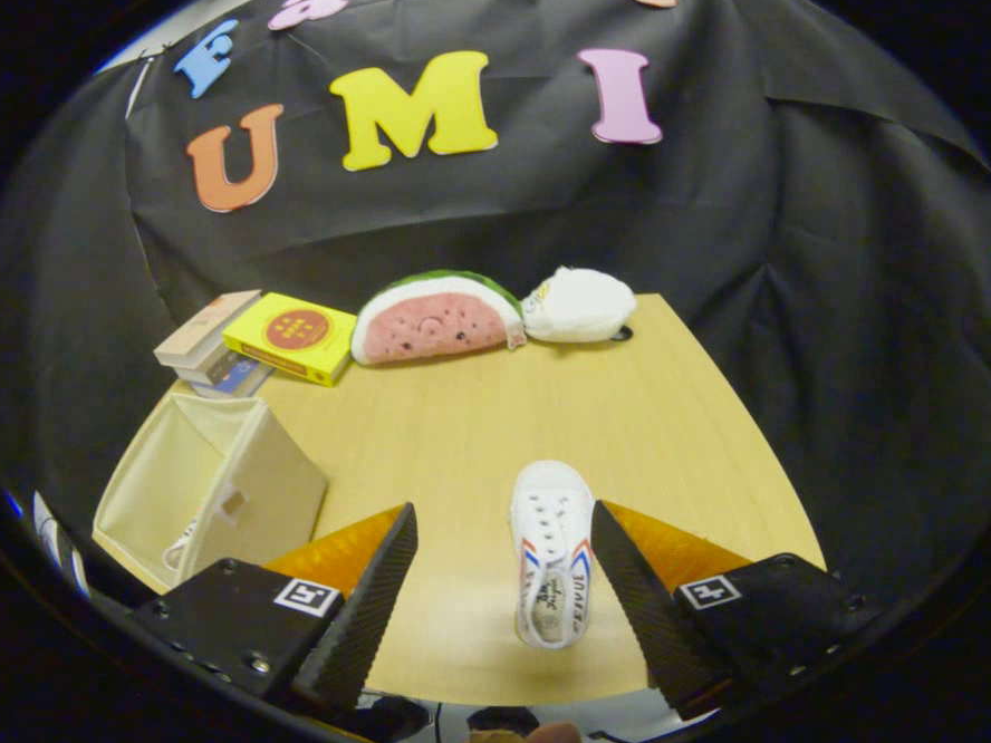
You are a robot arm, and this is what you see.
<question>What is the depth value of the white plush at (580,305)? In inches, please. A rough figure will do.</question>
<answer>22 inches.</answer>
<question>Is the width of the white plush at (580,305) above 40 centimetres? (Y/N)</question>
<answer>N.</answer>
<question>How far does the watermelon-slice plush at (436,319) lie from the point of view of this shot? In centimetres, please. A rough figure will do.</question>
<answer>56 centimetres.</answer>
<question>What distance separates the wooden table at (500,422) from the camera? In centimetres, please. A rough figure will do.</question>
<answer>46 centimetres.</answer>
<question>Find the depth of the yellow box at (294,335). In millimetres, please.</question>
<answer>579 millimetres.</answer>
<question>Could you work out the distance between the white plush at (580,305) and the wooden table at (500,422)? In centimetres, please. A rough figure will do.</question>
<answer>24 centimetres.</answer>
